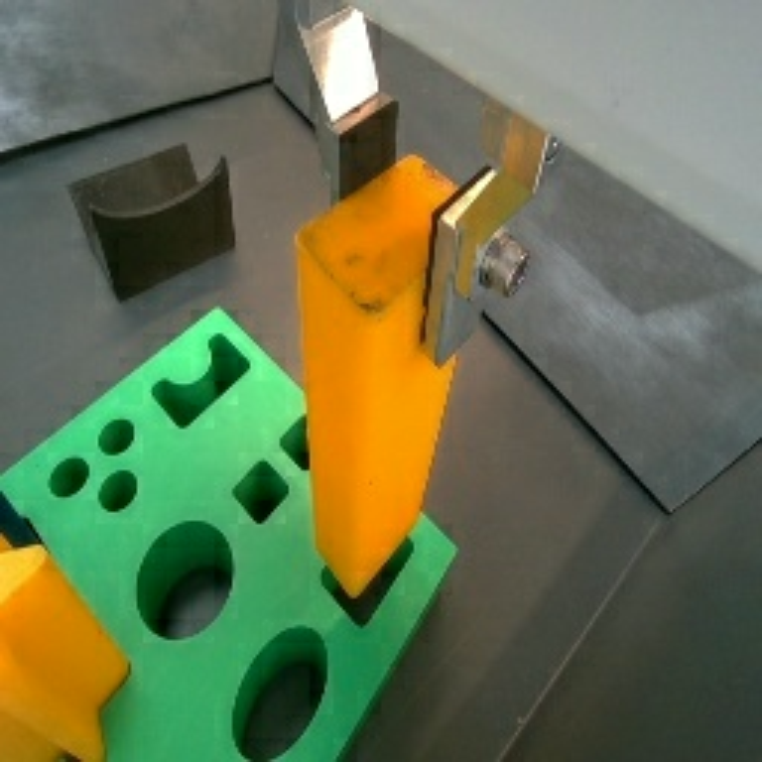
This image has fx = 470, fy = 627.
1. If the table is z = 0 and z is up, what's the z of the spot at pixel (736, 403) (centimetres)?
6.1
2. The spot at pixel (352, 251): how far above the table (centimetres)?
23.1
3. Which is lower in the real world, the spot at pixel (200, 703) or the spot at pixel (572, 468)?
spot at pixel (572, 468)
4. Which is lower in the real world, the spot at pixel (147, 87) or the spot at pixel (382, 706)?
spot at pixel (382, 706)
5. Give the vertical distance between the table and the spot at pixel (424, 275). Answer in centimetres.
23.0
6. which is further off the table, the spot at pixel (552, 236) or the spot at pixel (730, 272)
spot at pixel (730, 272)
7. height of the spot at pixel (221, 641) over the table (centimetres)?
4.9
